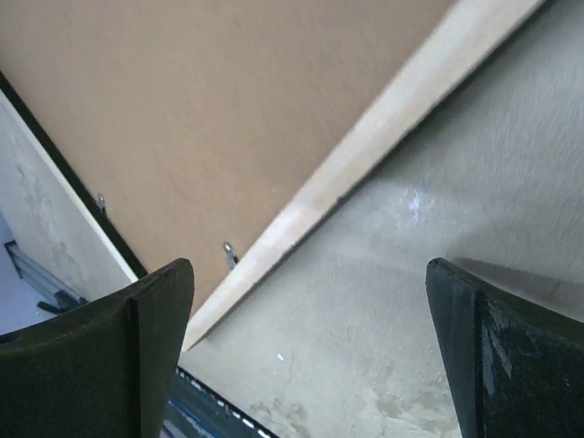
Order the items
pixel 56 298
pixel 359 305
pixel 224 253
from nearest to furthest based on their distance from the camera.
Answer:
pixel 359 305, pixel 224 253, pixel 56 298

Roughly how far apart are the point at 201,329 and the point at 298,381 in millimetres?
92

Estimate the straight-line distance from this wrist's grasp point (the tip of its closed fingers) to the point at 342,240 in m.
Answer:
0.034

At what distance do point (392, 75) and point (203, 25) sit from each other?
95mm

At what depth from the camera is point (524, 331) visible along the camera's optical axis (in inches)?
3.09

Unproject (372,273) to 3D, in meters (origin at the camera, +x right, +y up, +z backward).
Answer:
(0.036, -0.024, -0.173)

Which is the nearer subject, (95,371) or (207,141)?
(95,371)

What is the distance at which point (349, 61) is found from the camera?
0.468 feet

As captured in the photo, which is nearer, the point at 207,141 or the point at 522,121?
the point at 522,121

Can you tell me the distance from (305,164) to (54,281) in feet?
1.790

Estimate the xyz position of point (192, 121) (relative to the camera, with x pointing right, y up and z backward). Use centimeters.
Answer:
(-5.1, 5.0, -20.9)

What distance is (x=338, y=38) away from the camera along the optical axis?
0.142m

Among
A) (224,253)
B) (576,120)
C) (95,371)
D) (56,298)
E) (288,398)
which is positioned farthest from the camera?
(56,298)

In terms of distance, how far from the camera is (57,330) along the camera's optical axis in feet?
0.271

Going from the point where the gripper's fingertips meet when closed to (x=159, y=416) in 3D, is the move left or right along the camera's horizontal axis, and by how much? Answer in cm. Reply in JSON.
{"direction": "left", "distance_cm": 4.6}

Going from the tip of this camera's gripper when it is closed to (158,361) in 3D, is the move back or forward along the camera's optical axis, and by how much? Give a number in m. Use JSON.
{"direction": "back", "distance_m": 0.033}

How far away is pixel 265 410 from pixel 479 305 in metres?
0.249

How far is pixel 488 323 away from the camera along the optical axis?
9.4cm

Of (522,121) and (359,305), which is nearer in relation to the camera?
(522,121)

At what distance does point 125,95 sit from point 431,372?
224 mm

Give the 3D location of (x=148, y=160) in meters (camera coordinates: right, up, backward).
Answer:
(-0.089, 0.037, -0.253)

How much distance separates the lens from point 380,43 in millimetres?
132

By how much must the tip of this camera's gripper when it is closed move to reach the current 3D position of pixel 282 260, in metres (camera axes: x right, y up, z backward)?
(-0.012, -0.004, -0.061)

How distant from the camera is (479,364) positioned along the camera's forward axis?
10.0 centimetres

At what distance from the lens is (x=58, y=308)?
58.3cm

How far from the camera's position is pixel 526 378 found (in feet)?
0.251
